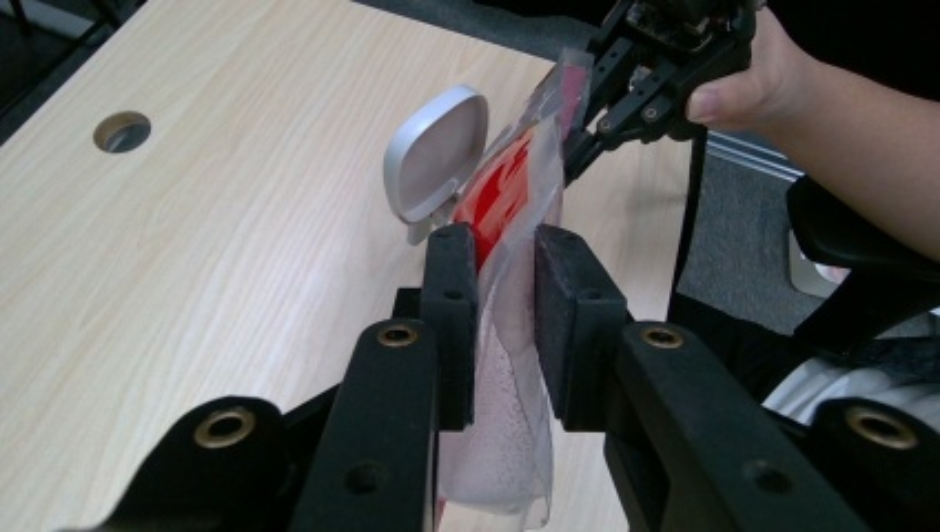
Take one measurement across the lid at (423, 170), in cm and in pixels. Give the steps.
Actual size ≈ 7.9 cm
Endpoints: (397, 216), (470, 90)
Apparent size = √((470 - 397)² + (216 - 90)²) = 146 px
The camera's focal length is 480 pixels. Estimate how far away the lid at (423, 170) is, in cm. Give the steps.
Distance from the camera = focal length · actual size / apparent size = 480 · 7.9 / 146 = 26.0 cm
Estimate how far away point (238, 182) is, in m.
0.425
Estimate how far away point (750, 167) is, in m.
1.257
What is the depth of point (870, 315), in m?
0.427
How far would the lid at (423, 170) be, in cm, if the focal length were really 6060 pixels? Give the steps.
Distance from the camera = focal length · actual size / apparent size = 6060 · 7.9 / 146 = 327.9 cm
